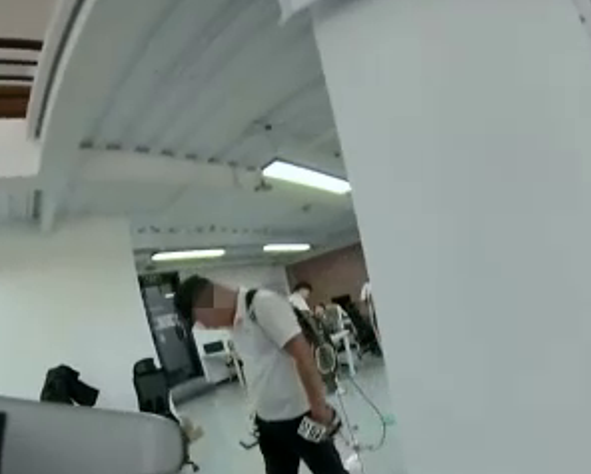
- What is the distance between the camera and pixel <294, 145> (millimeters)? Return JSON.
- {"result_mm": 3128}
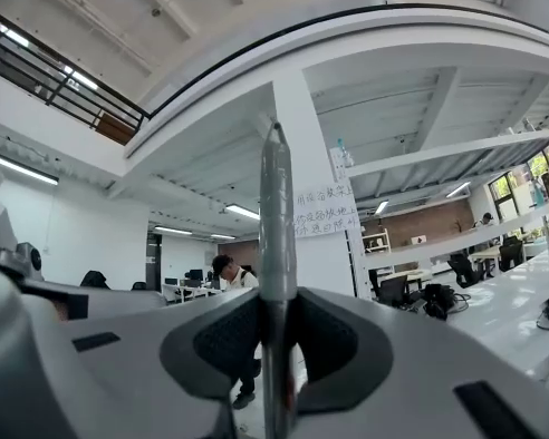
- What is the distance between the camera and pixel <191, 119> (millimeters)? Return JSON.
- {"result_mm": 1234}
